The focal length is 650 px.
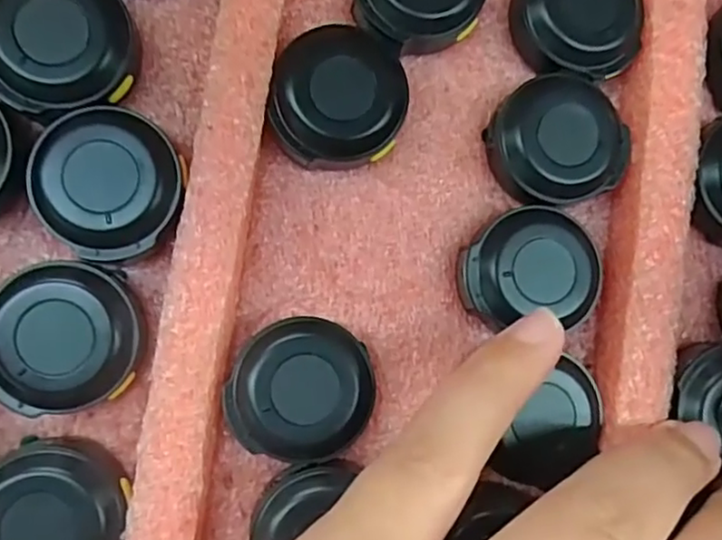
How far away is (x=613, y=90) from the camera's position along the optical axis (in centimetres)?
16.0

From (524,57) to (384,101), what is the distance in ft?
0.131

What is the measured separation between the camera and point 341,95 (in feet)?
0.457

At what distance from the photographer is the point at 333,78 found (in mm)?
139

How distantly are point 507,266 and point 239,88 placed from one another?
68 mm

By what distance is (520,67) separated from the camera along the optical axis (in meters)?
0.156

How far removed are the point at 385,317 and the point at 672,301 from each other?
6.5 cm

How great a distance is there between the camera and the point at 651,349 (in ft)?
0.475

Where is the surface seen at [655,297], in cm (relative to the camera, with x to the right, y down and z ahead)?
(6.6, 0.6, 14.6)

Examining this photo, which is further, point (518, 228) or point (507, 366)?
point (518, 228)

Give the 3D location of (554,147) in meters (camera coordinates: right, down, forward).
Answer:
(0.043, -0.027, 0.144)

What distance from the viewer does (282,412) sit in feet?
0.431

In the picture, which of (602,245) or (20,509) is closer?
(20,509)

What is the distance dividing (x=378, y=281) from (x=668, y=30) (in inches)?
3.48

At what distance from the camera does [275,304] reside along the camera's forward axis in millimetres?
145

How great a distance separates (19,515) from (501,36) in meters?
0.145

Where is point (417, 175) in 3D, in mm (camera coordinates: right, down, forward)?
(13, -22, 151)

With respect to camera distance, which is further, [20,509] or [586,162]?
[586,162]

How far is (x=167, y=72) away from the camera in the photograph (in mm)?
143

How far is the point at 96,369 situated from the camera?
12.6 centimetres
